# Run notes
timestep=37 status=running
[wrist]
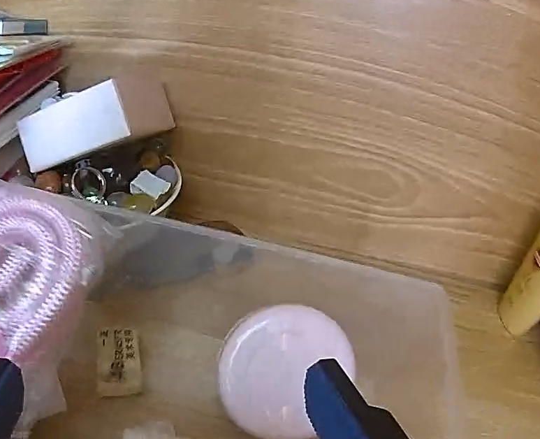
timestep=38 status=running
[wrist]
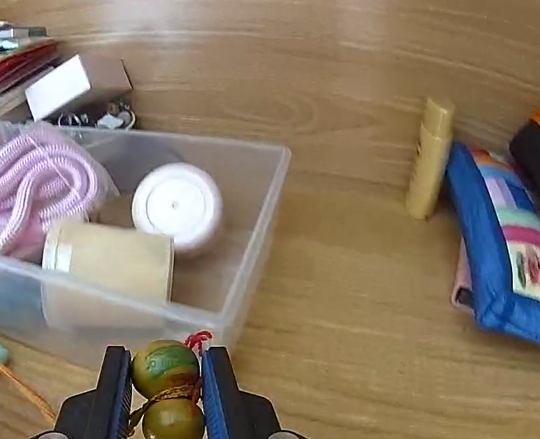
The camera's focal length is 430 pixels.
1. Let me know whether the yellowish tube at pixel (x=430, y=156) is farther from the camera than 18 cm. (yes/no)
Yes
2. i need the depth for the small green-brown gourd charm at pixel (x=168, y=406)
Approximately 10.0 cm
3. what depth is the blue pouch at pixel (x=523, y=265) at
Approximately 22.9 cm
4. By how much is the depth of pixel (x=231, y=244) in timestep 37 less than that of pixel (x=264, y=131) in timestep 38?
20.6 cm
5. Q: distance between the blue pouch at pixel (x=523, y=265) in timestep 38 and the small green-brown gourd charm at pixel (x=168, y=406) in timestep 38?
Approximately 22.3 cm
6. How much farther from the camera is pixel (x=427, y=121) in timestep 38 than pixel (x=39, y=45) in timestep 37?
11.0 cm
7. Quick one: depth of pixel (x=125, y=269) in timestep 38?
Approximately 21.1 cm
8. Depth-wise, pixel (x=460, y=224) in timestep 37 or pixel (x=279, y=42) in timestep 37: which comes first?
Pixel (x=279, y=42) in timestep 37
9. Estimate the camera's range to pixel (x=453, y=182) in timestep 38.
Approximately 32.8 cm
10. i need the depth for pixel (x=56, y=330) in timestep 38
Approximately 20.3 cm
